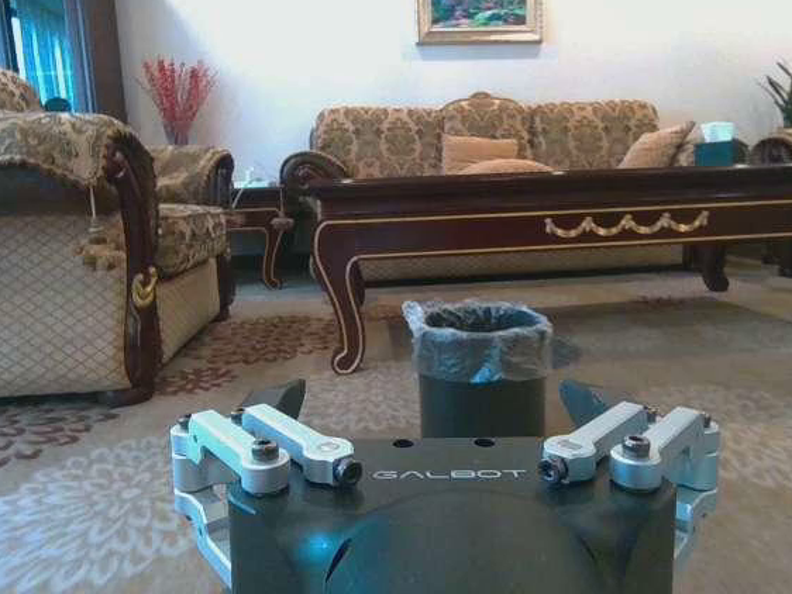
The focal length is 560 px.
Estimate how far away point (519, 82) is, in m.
3.562
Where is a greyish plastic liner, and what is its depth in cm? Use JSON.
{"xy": [471, 341], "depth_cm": 85.1}
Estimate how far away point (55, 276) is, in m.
1.235
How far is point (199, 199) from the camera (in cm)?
195.9
